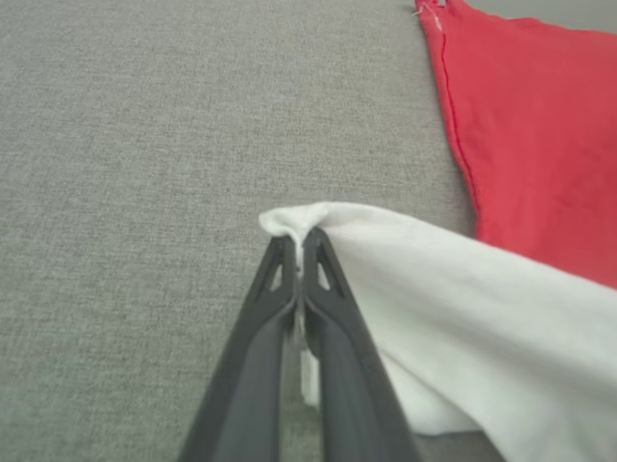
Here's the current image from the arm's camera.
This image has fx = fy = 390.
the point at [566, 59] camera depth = 26.2 centimeters
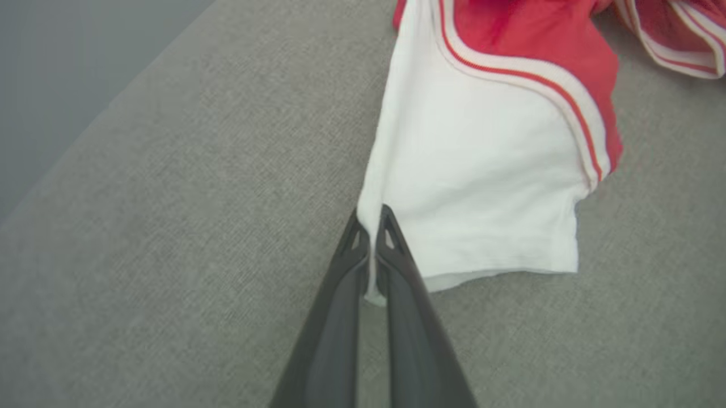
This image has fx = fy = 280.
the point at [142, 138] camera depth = 18.3 centimeters
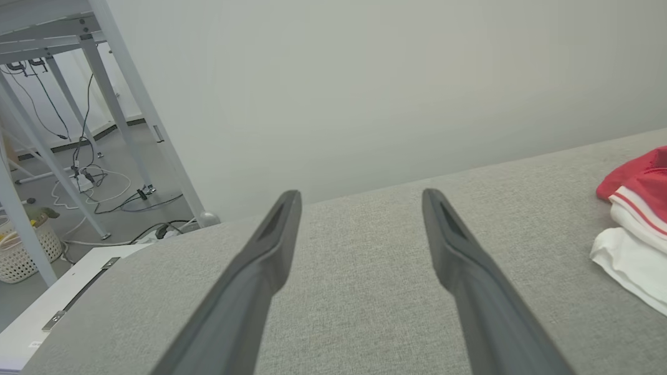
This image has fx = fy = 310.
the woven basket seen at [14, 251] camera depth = 101.9 centimeters
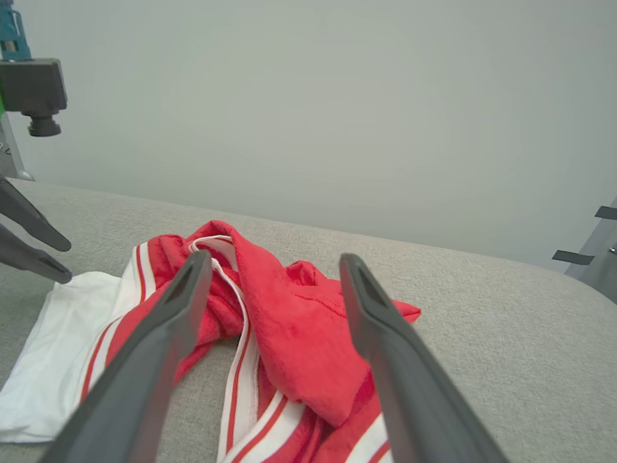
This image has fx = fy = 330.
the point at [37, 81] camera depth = 15.8 centimeters
